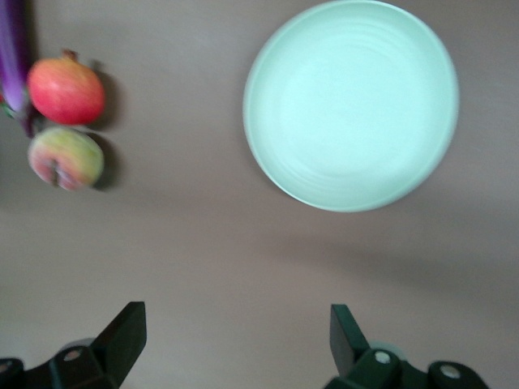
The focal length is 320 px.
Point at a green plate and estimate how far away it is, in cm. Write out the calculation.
Pixel: (350, 101)
Edge pixels: (242, 106), (458, 106)
Size in pixels = 458 − 242 = 216 px
Actual size ≈ 23.3 cm
Depth = focal length × actual size ÷ size in pixels = 320 × 23.3 ÷ 216 = 34.5 cm
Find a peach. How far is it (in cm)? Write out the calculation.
Pixel: (66, 158)
Edge pixels: (56, 184), (76, 131)
Size in pixels = √((76 − 56)² + (184 − 131)²) = 57 px
Actual size ≈ 7.2 cm
Depth = focal length × actual size ÷ size in pixels = 320 × 7.2 ÷ 57 = 40.4 cm
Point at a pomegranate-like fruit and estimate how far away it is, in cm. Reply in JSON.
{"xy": [66, 91], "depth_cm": 35.8}
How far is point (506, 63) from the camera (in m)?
0.332
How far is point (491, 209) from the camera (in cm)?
36.9
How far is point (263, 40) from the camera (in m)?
0.368
